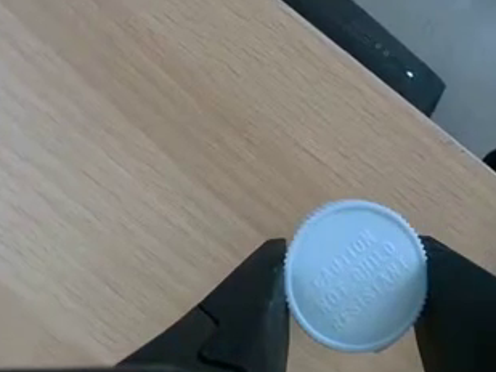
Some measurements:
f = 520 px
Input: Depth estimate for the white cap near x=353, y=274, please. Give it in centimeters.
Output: 9.0 cm.
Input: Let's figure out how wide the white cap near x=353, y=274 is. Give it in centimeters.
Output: 2.5 cm.
